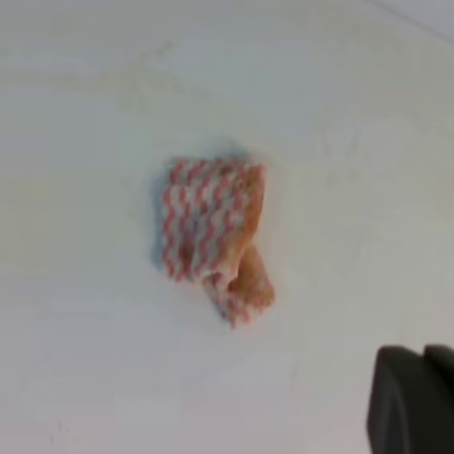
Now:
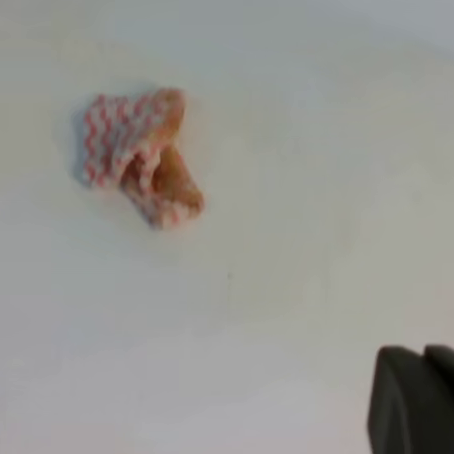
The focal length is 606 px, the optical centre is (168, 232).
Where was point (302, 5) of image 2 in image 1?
[403, 41]
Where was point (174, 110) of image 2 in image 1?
[254, 204]
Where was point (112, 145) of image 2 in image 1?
[190, 235]
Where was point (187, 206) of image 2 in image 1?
[259, 306]
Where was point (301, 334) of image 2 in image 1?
[350, 440]
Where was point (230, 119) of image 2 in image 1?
[308, 198]
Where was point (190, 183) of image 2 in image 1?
[263, 279]
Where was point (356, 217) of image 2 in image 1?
[419, 319]
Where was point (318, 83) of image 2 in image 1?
[406, 149]
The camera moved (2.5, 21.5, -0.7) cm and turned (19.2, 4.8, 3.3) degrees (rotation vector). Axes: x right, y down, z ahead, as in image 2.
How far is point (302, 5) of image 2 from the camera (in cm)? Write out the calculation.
Same point in image 1: (403, 41)
Lens distortion: small
Without the rotation = (403, 41) rotated by (-19.2, -4.8, -3.3) degrees = (331, 242)
Parallax in y = 242 - 5 = 237 px
Pixels from centre = 242 - 232 = 10 px
Depth = (focal length · move down - pixels from centre · move ahead) / parallax = (606 · 21.5 - 10 · (-0.7)) / 237 = (13029 - (-7)) / 237 = 13036 / 237 = 55.0 cm
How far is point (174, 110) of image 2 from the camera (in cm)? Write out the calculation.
Same point in image 1: (254, 204)
Lens distortion: small
Without the rotation = (254, 204) rotated by (-19.2, -4.8, -3.3) degrees = (209, 408)
Parallax in y = 408 - 110 = 298 px
Pixels from centre = 408 - 232 = 176 px
Depth = (focal length · move down - pixels from centre · move ahead) / parallax = (606 · 21.5 - 176 · (-0.7)) / 298 = (13029 - (-123.2)) / 298 = 13152.2 / 298 = 44.1 cm
